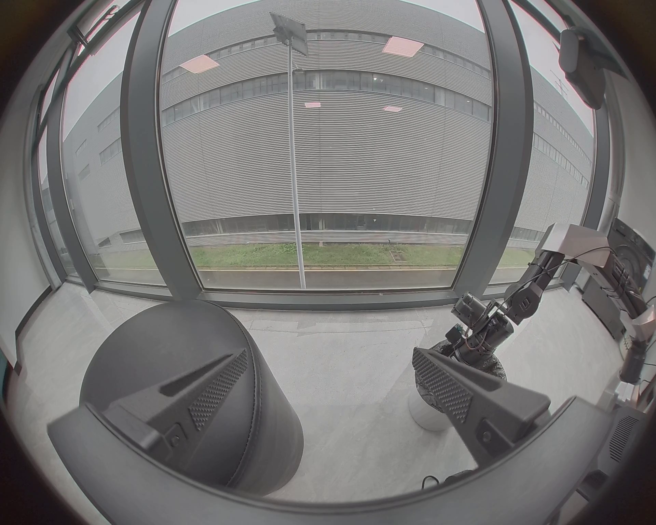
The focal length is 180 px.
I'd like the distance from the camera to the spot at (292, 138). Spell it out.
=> Fifty-three centimetres
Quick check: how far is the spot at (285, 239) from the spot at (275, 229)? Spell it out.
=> Six centimetres
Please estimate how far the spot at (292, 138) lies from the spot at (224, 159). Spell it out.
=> Twenty-seven centimetres
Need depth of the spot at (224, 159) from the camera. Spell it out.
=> Fifty-four centimetres
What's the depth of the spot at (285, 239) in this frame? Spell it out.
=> Seventy-three centimetres
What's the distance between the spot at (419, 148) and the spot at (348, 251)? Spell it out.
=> Fifty centimetres
